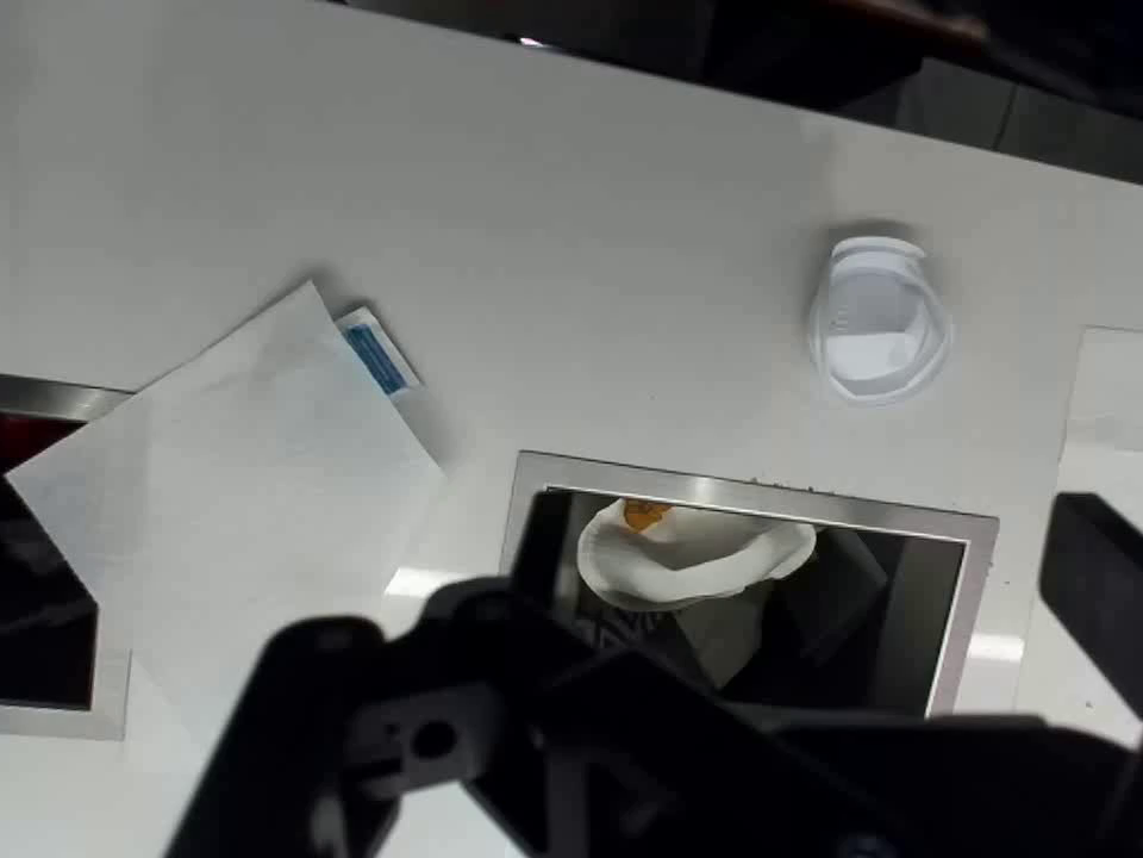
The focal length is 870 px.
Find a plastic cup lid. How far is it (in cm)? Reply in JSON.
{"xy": [880, 322], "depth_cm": 47.8}
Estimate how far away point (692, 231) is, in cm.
46.4
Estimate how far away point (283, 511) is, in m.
0.460
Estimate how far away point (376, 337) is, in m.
0.453
